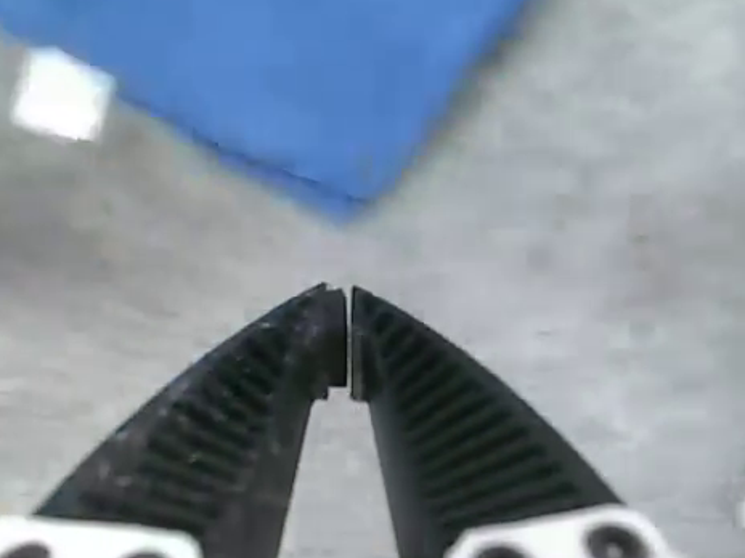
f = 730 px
> how far away is the small white tag at column 65, row 95 from the camera in this shot
Report lengths in inches. Reply in plain English.
7.2 in.
> Teleop here, how wide is the small white tag at column 65, row 95 so I can set the jaws? Report lengths in inches. Reply in plain English.
0.9 in, roughly.
